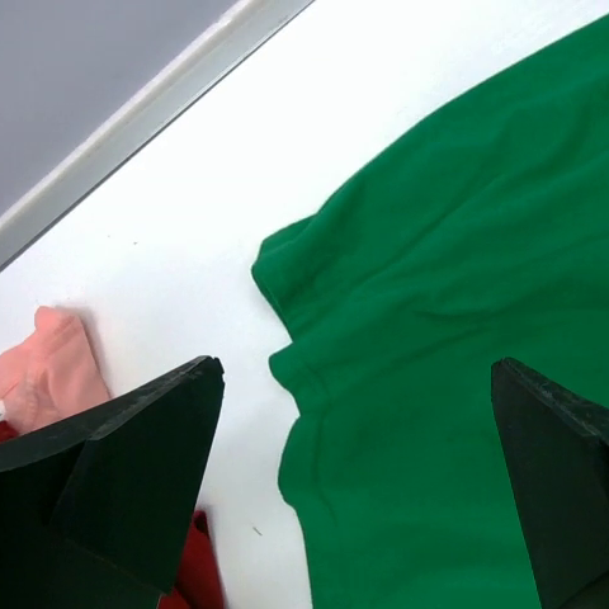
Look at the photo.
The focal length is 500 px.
### Suppose the green cloth at (570, 222) gets nudged to the left in the picture; would it end up more centred?
Yes.

### Splitting the photo down the middle, which half would be wrong to throw away if the part of the pale salmon-pink cloth t-shirt at (46, 379) is needed, right or left?
Left.

### Which way should I slide the picture under the crop box to centre the green cloth at (570, 222), left or right?
Left.

